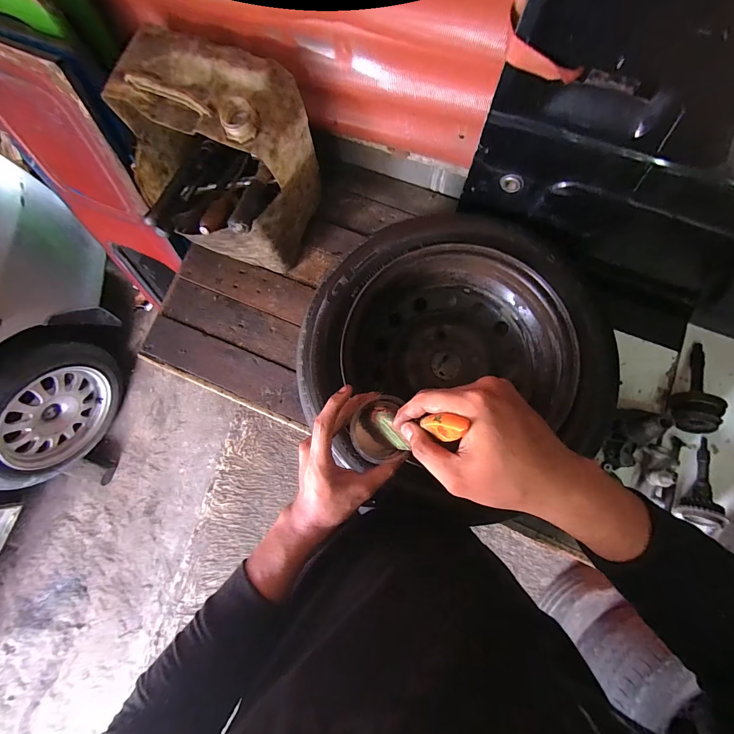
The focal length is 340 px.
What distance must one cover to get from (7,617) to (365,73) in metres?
2.223

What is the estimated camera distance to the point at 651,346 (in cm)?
70.7

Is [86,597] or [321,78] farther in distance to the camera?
[86,597]

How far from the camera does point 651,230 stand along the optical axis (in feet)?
2.329

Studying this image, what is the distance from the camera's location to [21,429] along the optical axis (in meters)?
1.151

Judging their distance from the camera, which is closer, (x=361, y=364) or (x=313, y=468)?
(x=313, y=468)

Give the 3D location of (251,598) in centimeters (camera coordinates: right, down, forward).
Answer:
(-11.2, 22.5, 33.0)

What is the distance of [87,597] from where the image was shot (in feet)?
4.549

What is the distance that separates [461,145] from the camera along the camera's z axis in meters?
0.617

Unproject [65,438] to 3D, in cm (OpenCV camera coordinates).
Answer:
(-117.3, 27.9, 132.2)

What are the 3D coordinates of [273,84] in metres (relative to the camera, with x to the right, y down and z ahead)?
(-0.145, -0.435, 0.523)

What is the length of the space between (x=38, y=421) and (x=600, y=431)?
5.488 feet

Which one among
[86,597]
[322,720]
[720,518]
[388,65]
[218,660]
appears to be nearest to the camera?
[322,720]

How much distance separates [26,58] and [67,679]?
1957 millimetres

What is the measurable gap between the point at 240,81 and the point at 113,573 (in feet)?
5.861

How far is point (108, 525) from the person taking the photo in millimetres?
1440

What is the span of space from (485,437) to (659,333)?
0.756 metres

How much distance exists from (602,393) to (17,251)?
60.23 inches

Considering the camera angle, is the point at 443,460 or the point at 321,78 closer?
the point at 443,460

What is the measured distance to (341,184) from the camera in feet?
2.595

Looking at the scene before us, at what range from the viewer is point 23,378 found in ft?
3.597

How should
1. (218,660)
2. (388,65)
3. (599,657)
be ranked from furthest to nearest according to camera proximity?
(599,657) → (388,65) → (218,660)

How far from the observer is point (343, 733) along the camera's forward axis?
0.603ft
